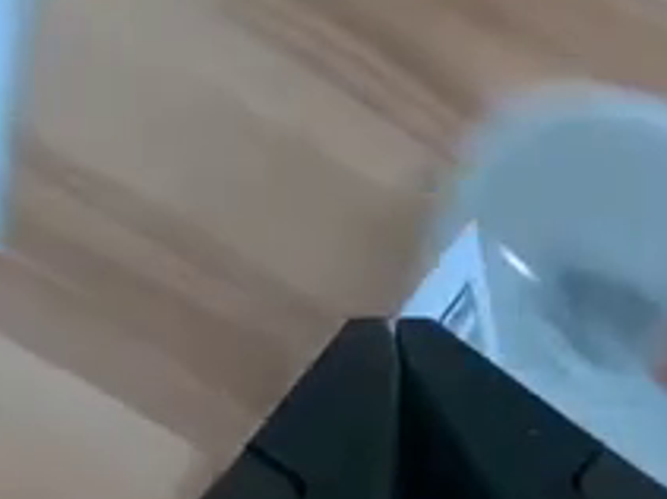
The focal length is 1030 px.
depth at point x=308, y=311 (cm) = 27.8
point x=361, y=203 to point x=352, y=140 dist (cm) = 1.7
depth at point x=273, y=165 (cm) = 27.0
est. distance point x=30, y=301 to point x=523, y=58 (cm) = 14.7
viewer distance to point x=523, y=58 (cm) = 26.2
